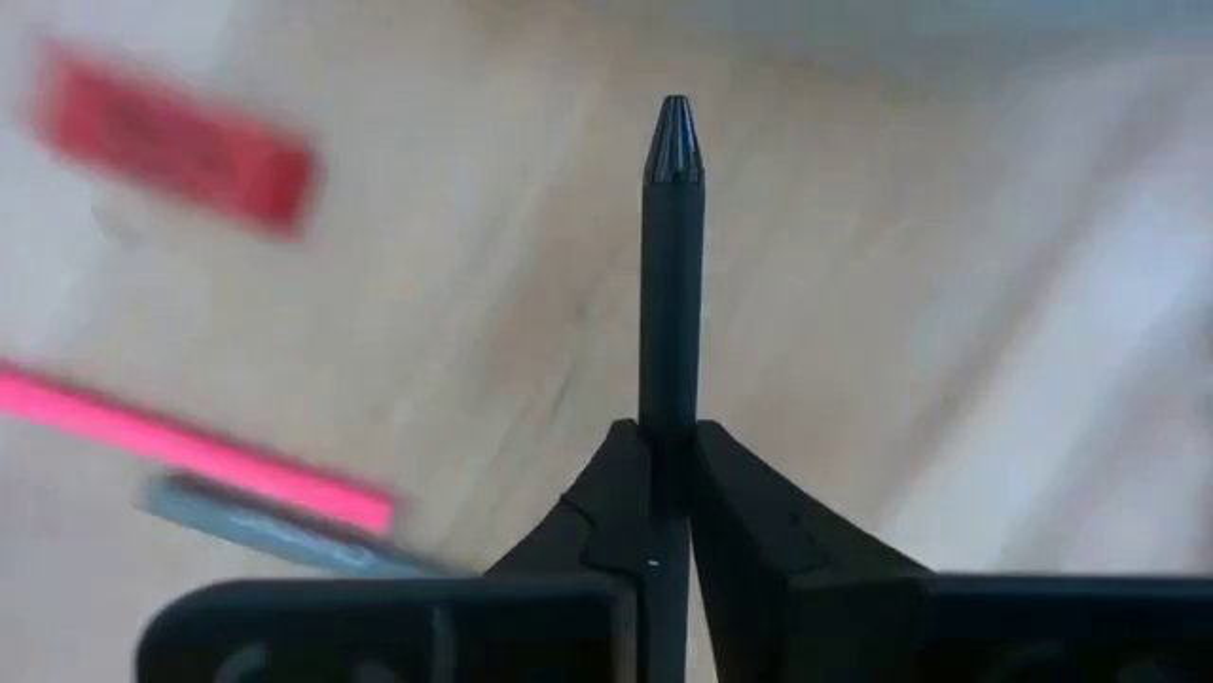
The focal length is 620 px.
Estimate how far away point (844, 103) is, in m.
0.148
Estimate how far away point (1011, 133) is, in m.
0.155
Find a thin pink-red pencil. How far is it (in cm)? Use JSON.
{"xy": [40, 401], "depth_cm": 13.2}
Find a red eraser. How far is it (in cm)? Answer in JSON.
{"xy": [179, 143], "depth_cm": 12.7}
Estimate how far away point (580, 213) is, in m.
0.143
